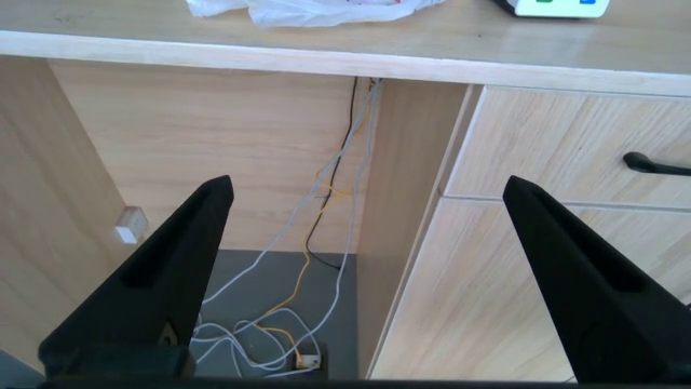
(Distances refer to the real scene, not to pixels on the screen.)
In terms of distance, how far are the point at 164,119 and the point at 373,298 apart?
2.256 feet

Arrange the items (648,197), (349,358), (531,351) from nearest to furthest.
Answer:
1. (648,197)
2. (531,351)
3. (349,358)

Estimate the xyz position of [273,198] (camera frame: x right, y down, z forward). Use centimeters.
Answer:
(-22.0, -1.7, 109.8)

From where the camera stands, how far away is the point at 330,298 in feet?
3.853

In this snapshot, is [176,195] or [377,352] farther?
[176,195]

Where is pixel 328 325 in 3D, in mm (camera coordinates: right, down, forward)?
(-51, 387, 1130)

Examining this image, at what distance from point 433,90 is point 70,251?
0.983 m

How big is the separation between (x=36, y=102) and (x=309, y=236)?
2.601ft

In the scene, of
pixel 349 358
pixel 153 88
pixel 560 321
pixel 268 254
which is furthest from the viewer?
pixel 268 254

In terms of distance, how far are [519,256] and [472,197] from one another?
0.501ft

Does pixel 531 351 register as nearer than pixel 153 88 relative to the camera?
Yes

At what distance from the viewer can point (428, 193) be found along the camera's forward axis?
1.369 ft

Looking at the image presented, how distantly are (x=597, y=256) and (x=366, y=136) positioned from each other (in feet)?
2.737

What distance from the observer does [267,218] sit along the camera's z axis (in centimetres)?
116.8

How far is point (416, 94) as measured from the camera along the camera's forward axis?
1.601ft

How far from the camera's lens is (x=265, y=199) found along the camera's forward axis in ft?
3.620

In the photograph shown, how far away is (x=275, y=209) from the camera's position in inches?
44.70

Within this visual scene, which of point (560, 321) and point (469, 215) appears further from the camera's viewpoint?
point (469, 215)

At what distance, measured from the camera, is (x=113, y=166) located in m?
1.025

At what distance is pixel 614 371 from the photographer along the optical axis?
0.251ft

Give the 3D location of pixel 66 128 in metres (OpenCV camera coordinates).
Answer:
(-0.684, -0.188, 0.864)

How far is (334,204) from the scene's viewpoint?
1.101 metres

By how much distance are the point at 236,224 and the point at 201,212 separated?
1143 millimetres
